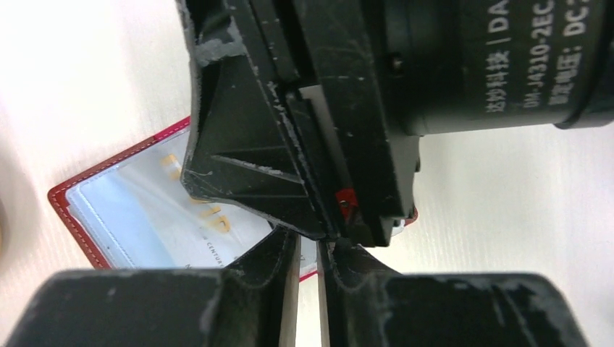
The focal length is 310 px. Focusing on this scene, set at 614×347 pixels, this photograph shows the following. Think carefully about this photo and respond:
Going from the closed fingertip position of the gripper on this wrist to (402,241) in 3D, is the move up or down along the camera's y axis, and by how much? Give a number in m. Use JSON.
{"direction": "down", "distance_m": 0.019}

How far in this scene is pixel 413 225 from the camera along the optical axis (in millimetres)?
174

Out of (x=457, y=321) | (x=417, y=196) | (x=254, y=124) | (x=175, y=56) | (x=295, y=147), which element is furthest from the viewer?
(x=417, y=196)

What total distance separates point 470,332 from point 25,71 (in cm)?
19.7

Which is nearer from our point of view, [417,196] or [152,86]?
[152,86]

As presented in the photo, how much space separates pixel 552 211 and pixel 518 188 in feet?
0.088

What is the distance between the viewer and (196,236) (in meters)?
0.159

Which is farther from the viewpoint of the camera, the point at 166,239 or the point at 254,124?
the point at 166,239

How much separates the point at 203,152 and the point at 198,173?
0.56 inches

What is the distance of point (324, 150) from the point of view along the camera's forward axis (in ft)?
0.236

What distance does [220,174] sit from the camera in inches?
4.61

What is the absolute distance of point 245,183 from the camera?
0.114 m

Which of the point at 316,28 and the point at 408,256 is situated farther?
the point at 408,256

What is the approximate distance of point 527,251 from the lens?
0.183m

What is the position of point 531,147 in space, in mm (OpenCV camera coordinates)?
(123, -15, 174)

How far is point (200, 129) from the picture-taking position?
0.103m

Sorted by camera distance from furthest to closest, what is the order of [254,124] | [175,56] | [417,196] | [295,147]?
[417,196] > [175,56] > [254,124] > [295,147]

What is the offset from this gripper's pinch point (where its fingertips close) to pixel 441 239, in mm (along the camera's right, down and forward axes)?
(75, 18, 27)

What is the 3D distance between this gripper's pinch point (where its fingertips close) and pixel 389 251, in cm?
5.7

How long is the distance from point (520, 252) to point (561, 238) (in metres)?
0.027

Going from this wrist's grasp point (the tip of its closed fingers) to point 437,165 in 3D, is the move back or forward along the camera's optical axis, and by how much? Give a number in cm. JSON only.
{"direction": "forward", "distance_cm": 2.1}

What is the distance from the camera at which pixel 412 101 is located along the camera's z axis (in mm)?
61

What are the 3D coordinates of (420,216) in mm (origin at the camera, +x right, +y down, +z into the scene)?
(60, 23, 173)

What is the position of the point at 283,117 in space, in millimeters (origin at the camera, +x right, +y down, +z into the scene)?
(-6, -13, 69)

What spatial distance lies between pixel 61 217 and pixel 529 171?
0.820ft

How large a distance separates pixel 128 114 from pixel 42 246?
0.080 m

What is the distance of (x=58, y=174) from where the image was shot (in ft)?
0.496
